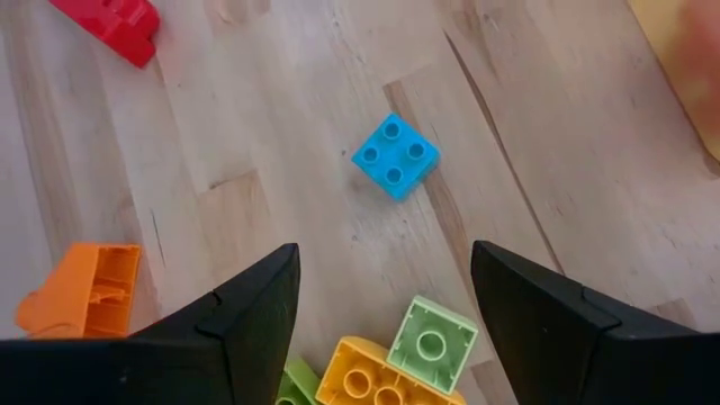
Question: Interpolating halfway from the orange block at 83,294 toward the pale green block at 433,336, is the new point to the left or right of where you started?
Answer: Right.

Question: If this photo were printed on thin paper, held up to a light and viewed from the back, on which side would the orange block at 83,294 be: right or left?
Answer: Right.

